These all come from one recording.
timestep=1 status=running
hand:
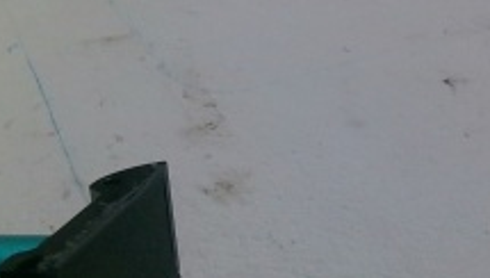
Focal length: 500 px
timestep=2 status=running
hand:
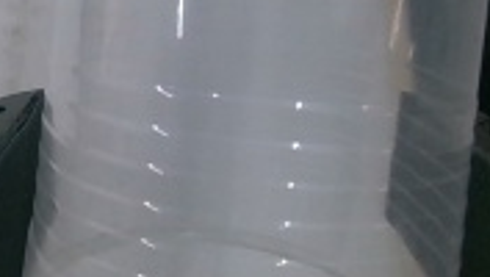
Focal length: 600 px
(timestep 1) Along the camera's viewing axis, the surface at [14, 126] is 223 mm out.
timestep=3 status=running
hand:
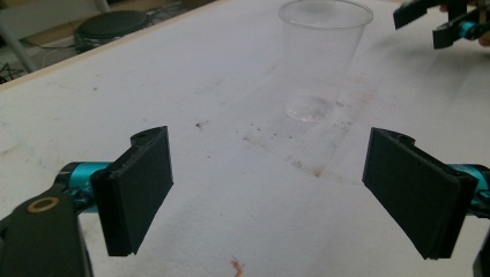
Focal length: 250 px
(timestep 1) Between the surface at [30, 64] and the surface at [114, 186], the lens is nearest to the surface at [114, 186].
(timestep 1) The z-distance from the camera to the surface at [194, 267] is 156 mm.
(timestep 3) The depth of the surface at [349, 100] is 267 mm.
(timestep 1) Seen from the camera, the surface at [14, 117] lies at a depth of 228 mm.
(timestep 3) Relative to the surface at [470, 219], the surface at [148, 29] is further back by 302 mm.
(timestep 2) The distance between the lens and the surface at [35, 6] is 224 mm.
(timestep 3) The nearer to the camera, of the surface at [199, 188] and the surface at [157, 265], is the surface at [157, 265].
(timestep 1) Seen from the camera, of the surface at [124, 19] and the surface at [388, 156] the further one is the surface at [124, 19].
